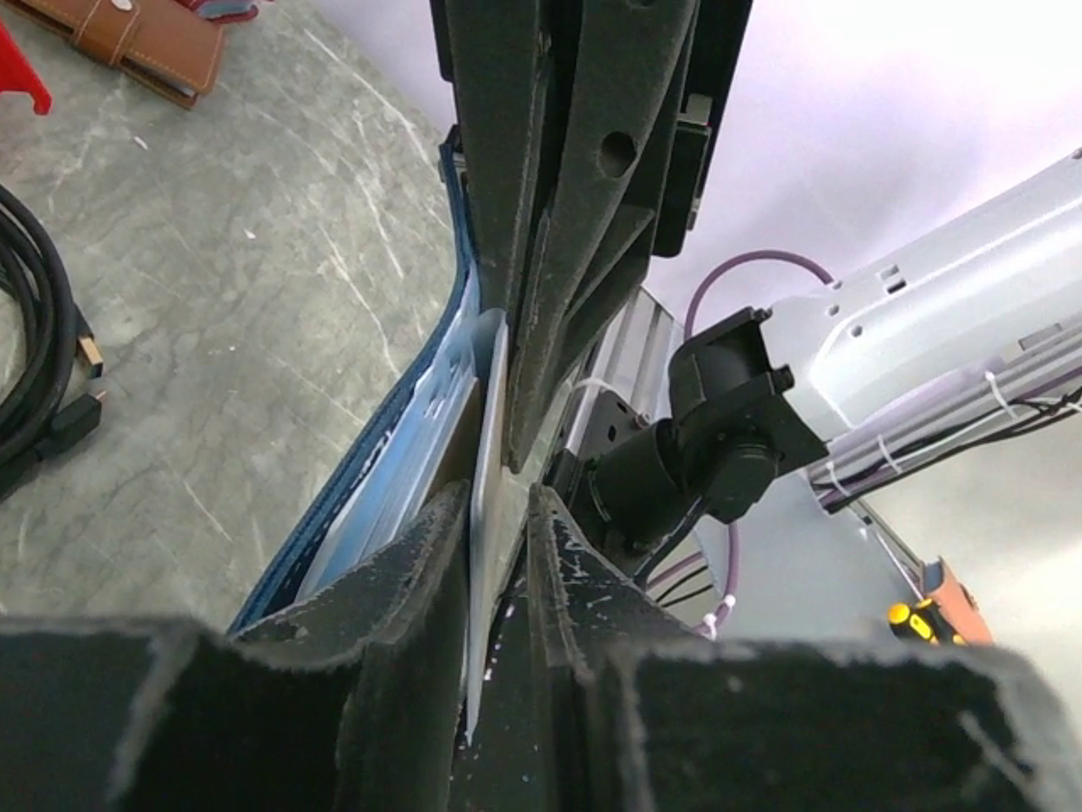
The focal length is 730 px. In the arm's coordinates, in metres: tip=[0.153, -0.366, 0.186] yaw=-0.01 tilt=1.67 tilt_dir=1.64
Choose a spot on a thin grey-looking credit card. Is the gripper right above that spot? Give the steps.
Thin grey-looking credit card: at (489, 438)
Where the gripper would land: (181, 746)
Offset right in the picture ≈ -0.001 m
Offset up in the picture ≈ 0.016 m
Picture right, in the arm's axes = (cos(yaw), sin(yaw)) = (cos(-0.01), sin(-0.01)) = (1.000, -0.010)
Picture up, in the arm's axes = (-sin(yaw), cos(yaw)) = (0.010, 1.000)
Move = offset right × picture right + offset up × picture up = -0.001 × (1.000, -0.010) + 0.016 × (0.010, 1.000) = (-0.001, 0.016) m
Goal = tip + move = (0.153, -0.366) + (-0.001, 0.016) = (0.152, -0.350) m
Distance to move = √((-0.001)² + 0.016²) = 0.016 m
Lined up (within 0.02 m)? 0.016 < 0.02, so yes
